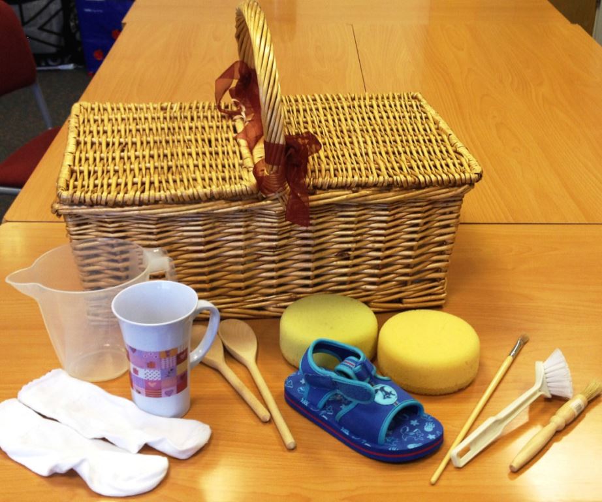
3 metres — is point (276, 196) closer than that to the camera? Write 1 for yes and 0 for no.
1

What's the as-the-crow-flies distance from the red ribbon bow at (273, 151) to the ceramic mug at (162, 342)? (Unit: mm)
209 millimetres

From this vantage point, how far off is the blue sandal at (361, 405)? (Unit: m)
0.964 metres

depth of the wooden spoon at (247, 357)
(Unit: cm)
106.8 centimetres

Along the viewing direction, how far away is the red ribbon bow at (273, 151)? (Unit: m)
1.028 metres

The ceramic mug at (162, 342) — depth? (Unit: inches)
37.3 inches

